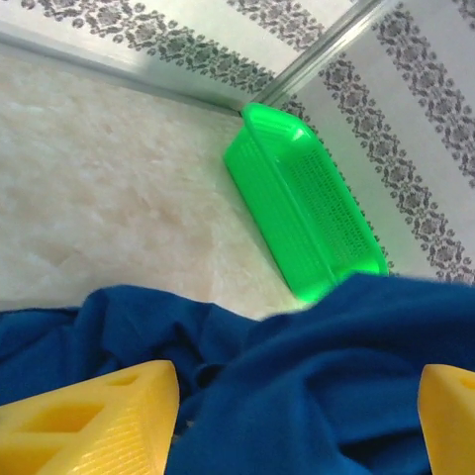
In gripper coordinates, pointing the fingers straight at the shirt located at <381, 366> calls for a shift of 4 cm to the right and 6 cm down.
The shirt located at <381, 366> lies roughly 10 cm from the fingertips.
